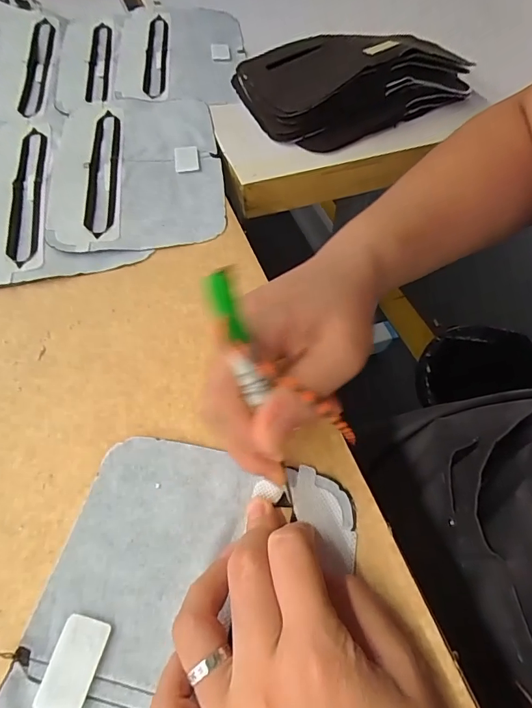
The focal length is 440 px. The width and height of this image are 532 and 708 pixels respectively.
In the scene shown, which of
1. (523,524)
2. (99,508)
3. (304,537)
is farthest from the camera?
(523,524)

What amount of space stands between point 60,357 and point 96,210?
12.9 cm

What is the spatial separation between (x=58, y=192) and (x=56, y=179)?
0.016 m

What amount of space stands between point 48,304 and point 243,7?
86.6cm

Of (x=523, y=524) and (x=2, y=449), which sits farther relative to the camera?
(x=523, y=524)

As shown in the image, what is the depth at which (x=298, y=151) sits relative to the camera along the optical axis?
0.368 m

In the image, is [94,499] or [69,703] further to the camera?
[94,499]

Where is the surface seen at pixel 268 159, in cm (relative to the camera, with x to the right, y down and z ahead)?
(0.2, -16.4, 36.6)

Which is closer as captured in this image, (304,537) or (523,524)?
(304,537)

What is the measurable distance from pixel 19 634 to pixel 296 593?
4.79 inches

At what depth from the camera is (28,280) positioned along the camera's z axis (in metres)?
0.291

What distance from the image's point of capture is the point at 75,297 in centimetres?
28.5

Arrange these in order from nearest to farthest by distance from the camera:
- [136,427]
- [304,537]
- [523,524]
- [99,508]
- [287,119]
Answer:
[304,537] < [99,508] < [136,427] < [523,524] < [287,119]

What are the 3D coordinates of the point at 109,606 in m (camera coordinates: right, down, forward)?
(-0.068, 0.110, 0.188)

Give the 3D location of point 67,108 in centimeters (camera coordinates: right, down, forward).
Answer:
(-18.2, -22.5, 39.9)

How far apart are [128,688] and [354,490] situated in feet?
0.411

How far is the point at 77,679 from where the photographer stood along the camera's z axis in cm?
17.1

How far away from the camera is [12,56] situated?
0.434 meters

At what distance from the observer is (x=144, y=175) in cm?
34.9

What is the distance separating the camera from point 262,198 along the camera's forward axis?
0.365 meters

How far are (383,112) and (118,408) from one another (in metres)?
0.330

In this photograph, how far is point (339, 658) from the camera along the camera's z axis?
0.140 metres

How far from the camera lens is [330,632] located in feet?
0.475
